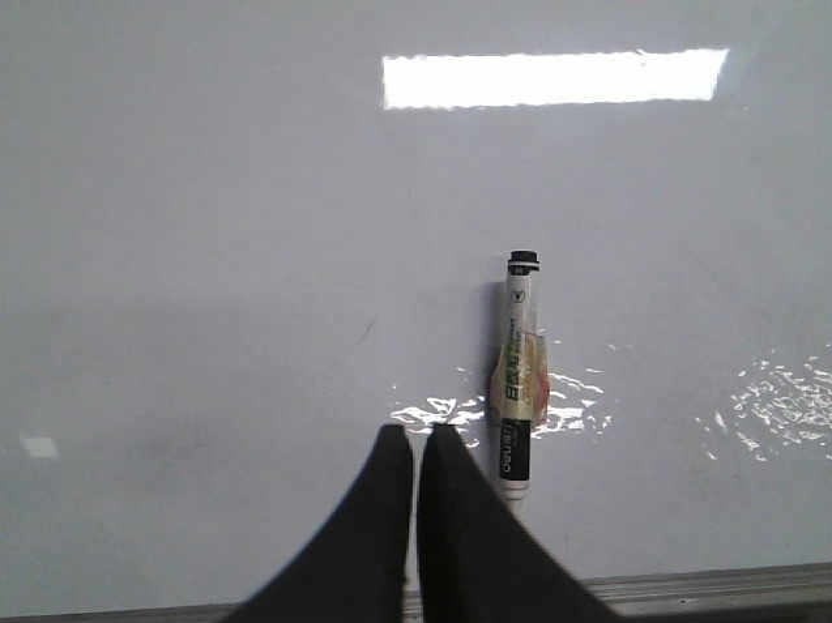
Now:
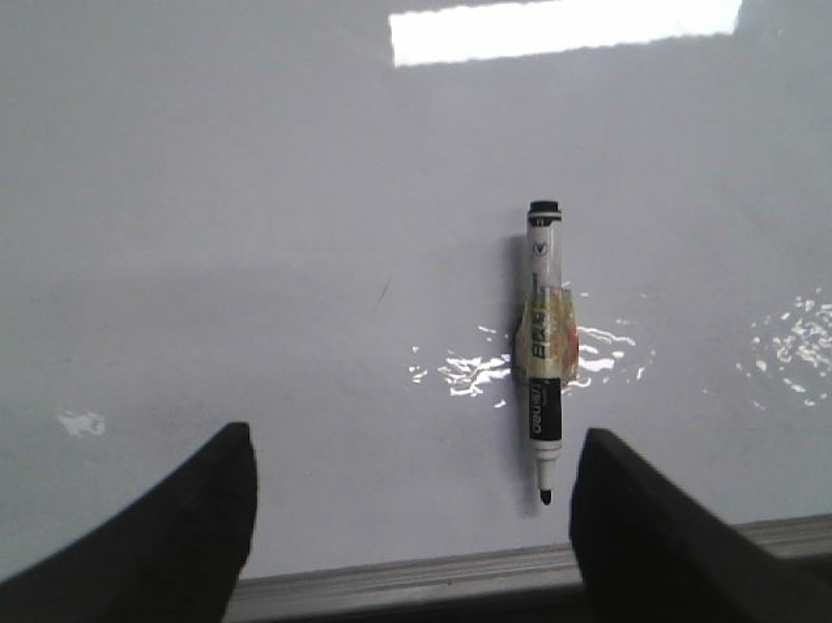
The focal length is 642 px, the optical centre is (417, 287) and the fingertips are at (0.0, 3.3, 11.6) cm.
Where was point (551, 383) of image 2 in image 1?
[522, 424]
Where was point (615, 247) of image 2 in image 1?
[588, 299]
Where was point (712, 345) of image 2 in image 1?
[674, 398]
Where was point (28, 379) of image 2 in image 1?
[19, 399]
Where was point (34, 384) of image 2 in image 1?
[25, 405]
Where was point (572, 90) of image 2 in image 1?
[556, 144]
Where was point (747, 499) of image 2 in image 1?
[700, 547]
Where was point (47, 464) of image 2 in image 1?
[33, 484]
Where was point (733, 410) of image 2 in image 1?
[690, 461]
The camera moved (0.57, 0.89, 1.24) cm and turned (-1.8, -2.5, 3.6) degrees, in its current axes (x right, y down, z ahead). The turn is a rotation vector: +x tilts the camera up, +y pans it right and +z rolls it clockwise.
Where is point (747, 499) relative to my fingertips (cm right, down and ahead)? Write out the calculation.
In image 1: (700, 547)
Lens distortion: small, but the shift is too small to rely on once the turn is undone
Depth by eye ≈ 31.2 cm
Right of the camera ≈ 15.8 cm
Down from the camera ≈ 10.2 cm
Offset = (right, down, depth) - fingertips = (15.8, 10.2, 31.2) - (0.0, 3.3, 11.6) = (15.8, 6.9, 19.6) cm
Between the fingers? no
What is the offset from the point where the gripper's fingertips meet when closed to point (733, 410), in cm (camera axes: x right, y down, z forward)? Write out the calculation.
In image 1: (690, 461)
Lens distortion: small, but the shift is too small to rely on once the turn is undone
Depth by eye ≈ 31.5 cm
Right of the camera ≈ 15.3 cm
Down from the camera ≈ 6.0 cm
Offset = (right, down, depth) - fingertips = (15.3, 6.0, 31.5) - (0.0, 3.3, 11.6) = (15.3, 2.7, 19.9) cm
Between the fingers? no
